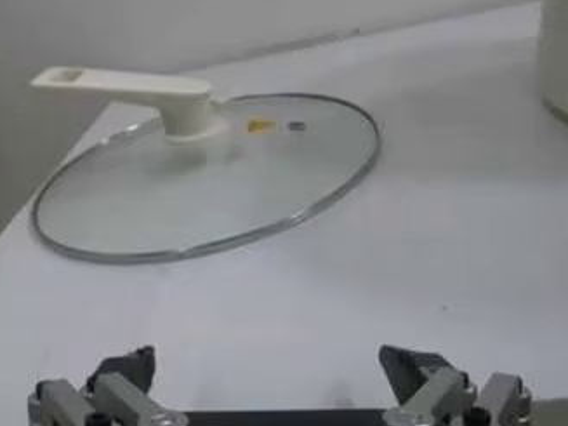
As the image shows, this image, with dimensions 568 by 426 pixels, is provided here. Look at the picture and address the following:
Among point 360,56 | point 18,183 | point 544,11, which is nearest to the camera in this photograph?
point 544,11

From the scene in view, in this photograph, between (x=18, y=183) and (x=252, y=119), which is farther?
(x=18, y=183)

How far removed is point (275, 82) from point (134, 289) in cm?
37.6

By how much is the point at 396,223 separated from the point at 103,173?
27.4 centimetres

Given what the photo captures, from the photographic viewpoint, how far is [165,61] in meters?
0.788

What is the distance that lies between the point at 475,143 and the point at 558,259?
0.147 m

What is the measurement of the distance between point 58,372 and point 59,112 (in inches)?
24.68

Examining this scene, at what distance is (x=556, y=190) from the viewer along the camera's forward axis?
35.3 centimetres

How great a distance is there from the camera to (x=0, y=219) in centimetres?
92.2

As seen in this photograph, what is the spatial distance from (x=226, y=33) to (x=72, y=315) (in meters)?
0.536

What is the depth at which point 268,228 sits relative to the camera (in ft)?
1.203

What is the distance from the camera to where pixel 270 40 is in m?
0.772

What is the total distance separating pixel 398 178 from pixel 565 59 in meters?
0.130

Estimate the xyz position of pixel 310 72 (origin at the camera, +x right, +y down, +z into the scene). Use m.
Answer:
(0.028, -0.160, 0.665)

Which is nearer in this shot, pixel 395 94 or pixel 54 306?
pixel 54 306

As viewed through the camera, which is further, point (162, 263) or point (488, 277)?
point (162, 263)

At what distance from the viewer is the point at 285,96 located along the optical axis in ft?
1.921

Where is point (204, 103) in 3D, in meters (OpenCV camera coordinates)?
(-0.064, -0.087, 0.455)

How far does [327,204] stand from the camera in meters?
0.386

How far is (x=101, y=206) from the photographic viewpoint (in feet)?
1.445

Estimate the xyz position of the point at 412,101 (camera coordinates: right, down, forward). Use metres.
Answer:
(0.112, -0.098, 0.520)

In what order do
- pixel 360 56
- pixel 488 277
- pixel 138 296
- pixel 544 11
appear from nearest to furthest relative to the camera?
pixel 488 277, pixel 138 296, pixel 544 11, pixel 360 56

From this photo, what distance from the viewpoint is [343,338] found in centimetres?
27.4
